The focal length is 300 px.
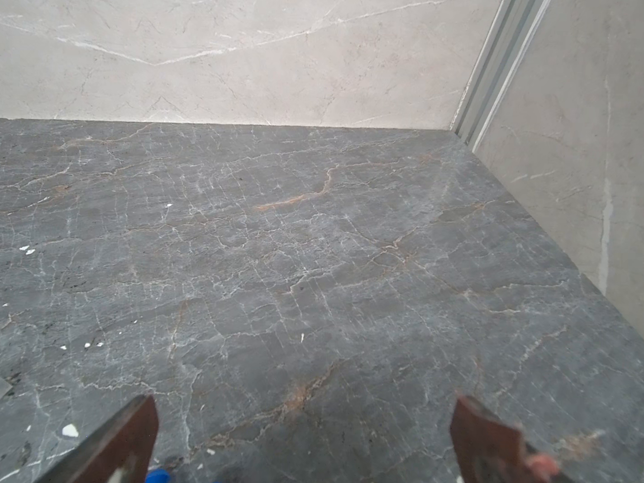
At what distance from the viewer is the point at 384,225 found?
286 mm

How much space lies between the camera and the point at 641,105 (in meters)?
0.285

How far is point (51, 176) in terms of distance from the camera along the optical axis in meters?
0.280

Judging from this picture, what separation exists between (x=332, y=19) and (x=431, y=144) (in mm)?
190

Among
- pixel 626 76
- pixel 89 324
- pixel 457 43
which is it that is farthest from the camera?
pixel 457 43

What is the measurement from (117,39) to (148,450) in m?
0.425

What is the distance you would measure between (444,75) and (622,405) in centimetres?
37.6

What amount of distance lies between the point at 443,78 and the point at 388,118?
8.5 centimetres

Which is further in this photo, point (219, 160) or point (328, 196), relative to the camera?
point (219, 160)

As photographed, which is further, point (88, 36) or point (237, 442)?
point (88, 36)

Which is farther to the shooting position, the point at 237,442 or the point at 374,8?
the point at 374,8

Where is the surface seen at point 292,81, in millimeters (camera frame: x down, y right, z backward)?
(-195, -40, -391)

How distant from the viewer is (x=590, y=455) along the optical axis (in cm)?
17.8

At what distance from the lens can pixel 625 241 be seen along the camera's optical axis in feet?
0.985

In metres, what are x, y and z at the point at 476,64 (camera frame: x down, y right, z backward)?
(-0.223, 0.207, -0.416)

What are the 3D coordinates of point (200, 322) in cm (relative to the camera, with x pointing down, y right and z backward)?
(5.0, -8.2, -20.1)

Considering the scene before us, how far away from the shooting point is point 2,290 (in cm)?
19.7

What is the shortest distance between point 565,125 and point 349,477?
0.393 meters

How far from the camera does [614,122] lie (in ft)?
0.998

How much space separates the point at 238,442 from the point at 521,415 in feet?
0.537

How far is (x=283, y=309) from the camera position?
21.5 centimetres

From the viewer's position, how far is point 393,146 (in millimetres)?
395

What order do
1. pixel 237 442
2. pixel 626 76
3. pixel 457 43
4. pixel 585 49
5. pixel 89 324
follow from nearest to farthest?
pixel 237 442 → pixel 89 324 → pixel 626 76 → pixel 585 49 → pixel 457 43
